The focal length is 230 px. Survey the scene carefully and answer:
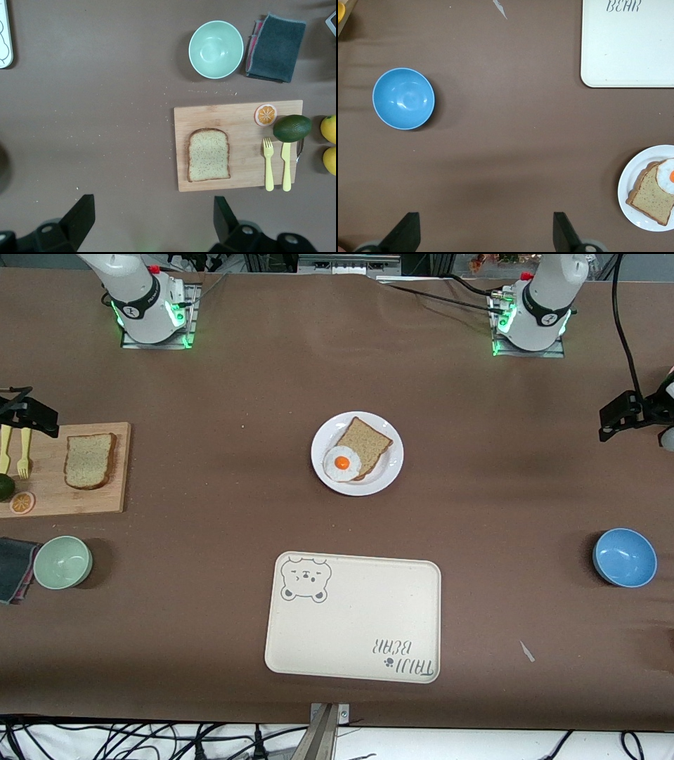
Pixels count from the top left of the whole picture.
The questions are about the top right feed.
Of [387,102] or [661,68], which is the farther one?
[661,68]

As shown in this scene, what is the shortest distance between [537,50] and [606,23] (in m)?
0.176

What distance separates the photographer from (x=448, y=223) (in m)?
0.565

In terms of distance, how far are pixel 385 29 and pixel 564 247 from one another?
1.930ft

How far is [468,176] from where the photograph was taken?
0.559 metres

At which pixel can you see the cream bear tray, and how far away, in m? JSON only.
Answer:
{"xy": [634, 41], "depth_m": 0.555}

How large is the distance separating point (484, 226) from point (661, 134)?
509 mm

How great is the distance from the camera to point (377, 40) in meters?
0.525

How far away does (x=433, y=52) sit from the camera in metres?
0.533

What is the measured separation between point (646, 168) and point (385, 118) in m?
0.631

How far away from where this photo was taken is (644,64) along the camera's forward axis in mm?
559

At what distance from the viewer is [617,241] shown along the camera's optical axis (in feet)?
1.936

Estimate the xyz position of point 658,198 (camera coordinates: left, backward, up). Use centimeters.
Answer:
(-37.0, -54.5, -17.6)

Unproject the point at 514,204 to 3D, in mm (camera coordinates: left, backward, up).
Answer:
(-21, -570, -200)

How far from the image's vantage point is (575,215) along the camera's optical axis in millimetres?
580

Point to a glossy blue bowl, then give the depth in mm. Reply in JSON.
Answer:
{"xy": [403, 99], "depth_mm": 525}

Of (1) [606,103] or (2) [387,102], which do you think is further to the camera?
(1) [606,103]

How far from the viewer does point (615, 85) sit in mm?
559
